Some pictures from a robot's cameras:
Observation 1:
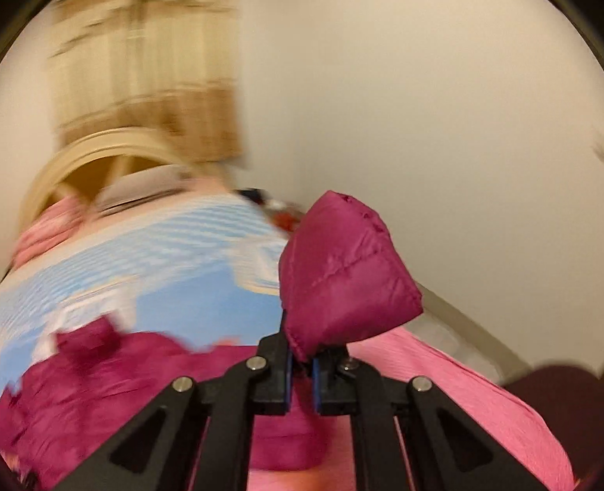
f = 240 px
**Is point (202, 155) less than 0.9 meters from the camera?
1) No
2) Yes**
1)

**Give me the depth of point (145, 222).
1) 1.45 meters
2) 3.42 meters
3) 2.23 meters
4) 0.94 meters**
4)

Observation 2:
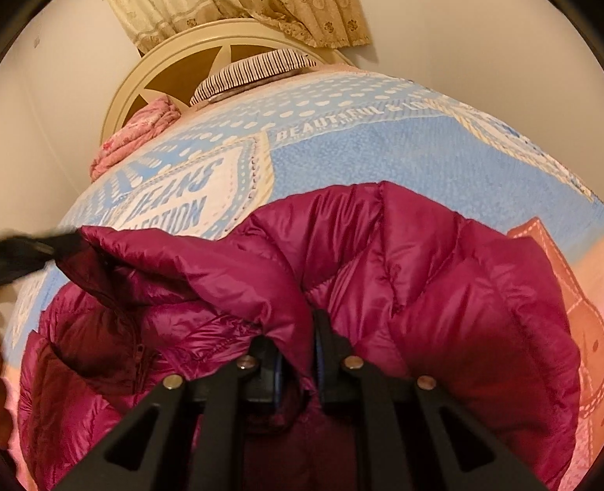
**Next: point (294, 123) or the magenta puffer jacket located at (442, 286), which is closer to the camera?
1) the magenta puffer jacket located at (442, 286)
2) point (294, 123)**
1)

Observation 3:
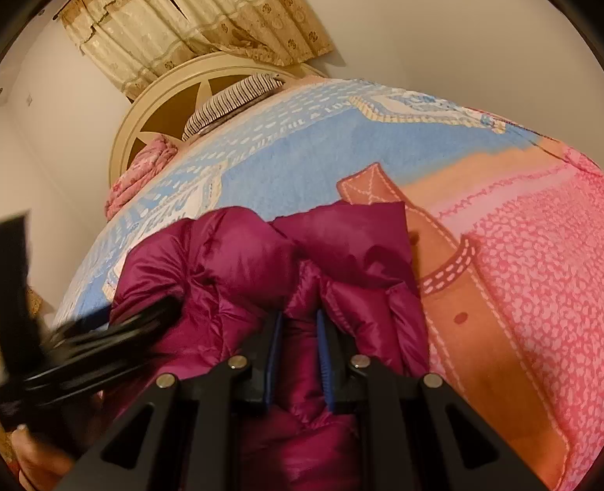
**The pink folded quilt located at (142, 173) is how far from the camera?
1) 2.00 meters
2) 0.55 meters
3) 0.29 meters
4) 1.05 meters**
4)

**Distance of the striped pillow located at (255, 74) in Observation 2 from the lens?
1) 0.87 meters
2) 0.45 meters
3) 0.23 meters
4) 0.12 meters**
1)

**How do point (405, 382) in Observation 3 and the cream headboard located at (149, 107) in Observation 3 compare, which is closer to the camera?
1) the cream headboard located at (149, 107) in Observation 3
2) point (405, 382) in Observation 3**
2)

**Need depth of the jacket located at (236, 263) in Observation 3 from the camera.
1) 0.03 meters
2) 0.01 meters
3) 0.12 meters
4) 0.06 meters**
3)

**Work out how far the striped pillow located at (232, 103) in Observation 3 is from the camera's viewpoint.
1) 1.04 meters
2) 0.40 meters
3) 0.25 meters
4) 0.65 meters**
1)

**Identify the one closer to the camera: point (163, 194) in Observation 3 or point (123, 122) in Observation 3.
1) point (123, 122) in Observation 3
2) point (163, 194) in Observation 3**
2)

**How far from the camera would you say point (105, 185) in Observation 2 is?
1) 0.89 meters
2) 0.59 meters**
2)

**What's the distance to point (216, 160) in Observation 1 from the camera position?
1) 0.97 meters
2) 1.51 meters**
2)

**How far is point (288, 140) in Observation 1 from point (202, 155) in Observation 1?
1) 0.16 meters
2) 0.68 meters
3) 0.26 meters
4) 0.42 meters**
2)

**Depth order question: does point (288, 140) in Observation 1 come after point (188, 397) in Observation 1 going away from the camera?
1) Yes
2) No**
1)

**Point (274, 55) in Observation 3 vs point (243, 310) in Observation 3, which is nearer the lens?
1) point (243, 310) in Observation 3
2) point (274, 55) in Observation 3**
1)

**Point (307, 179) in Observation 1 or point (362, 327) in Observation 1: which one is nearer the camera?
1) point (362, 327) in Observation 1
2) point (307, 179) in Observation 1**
1)

